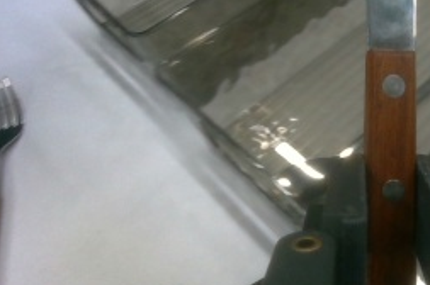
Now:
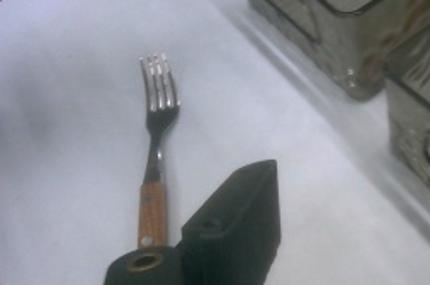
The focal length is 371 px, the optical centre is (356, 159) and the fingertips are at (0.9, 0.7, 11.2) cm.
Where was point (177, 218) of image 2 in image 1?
[11, 222]
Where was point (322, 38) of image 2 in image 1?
[141, 56]
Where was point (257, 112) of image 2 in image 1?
[97, 125]
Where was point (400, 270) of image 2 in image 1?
[205, 242]
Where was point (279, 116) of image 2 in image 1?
[116, 126]
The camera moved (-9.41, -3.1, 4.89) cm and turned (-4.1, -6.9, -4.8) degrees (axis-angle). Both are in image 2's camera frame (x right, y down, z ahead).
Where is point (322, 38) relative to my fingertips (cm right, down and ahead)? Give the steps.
In image 1: (141, 56)
Lens distortion: small
Corrected for the turn = (141, 56) rotated by (4.1, 6.9, 4.8) degrees = (203, 18)
Parallax in x = 203 - 322 = -119 px
Pixels from centre = 203 - 356 = -153 px
Depth = (focal length · move right - pixels from centre · move ahead) / parallax = (371 · (-9.41) - (-153) · 4.89) / (-119) = (-3491.11 - (-748.17)) / (-119) = -2742.94 / (-119) = 23.0 cm
Right of the camera = (x - centre x) · depth / focal length = (322 - 356) · 23.0 / 371 = -2.1 cm
Down from the camera = (y - centre y) · depth / focal length = (38 - 159) · 23.0 / 371 = -7.5 cm
From the fingertips = (right, down, depth) - fingertips = (-2.1, -7.5, 23.0) - (0.9, 0.7, 11.2) = (-3.0, -8.2, 11.8) cm
Is that point where the fingertips would close? no
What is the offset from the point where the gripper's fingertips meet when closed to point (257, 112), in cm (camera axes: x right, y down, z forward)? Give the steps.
In image 1: (97, 125)
Lens distortion: small
Corrected for the turn = (97, 125) rotated by (4.1, 6.9, 4.8) degrees = (161, 83)
Parallax in x = 161 - 257 = -96 px
Pixels from centre = 161 - 356 = -195 px
Depth = (focal length · move right - pixels from centre · move ahead) / parallax = (371 · (-9.41) - (-195) · 4.89) / (-96) = (-3491.11 - (-953.55)) / (-96) = -2537.56 / (-96) = 26.4 cm
Right of the camera = (x - centre x) · depth / focal length = (257 - 356) · 26.4 / 371 = -7.0 cm
Down from the camera = (y - centre y) · depth / focal length = (112 - 159) · 26.4 / 371 = -3.3 cm
From the fingertips = (right, down, depth) - fingertips = (-7.0, -3.3, 26.4) - (0.9, 0.7, 11.2) = (-7.9, -4.0, 15.2) cm
Is that point where the fingertips would close? no
